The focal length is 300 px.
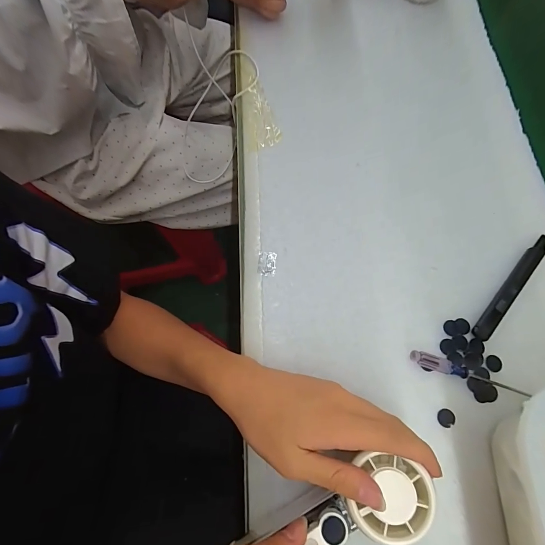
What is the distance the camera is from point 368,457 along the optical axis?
20.6 centimetres

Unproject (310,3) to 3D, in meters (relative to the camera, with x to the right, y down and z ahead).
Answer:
(0.050, -0.356, 0.399)

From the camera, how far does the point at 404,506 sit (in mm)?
194

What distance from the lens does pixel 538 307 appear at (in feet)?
0.97

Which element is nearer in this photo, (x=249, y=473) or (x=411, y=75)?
(x=249, y=473)

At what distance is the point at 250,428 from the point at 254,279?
131mm

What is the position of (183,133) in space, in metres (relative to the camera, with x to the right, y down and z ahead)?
(-0.137, -0.215, 0.468)

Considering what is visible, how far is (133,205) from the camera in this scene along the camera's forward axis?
514 millimetres

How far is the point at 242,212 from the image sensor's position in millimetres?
321

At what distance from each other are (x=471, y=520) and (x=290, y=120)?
0.65 m

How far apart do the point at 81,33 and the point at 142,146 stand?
0.490ft

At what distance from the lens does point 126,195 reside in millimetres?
509

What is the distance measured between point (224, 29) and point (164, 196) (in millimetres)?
376

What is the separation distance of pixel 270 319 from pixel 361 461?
131 mm

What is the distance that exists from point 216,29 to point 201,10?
0.21 m

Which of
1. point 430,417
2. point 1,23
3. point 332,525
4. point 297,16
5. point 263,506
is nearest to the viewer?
point 332,525

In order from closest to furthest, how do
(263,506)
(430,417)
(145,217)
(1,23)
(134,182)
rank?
(263,506) → (430,417) → (1,23) → (134,182) → (145,217)

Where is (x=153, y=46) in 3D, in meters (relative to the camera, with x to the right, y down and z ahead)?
(-0.207, -0.392, 0.526)

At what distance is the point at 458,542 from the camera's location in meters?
0.25

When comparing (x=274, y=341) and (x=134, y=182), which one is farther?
(x=134, y=182)

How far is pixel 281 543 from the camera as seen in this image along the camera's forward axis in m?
0.19

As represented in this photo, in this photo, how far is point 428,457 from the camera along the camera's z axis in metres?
0.20

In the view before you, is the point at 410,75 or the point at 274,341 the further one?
the point at 410,75
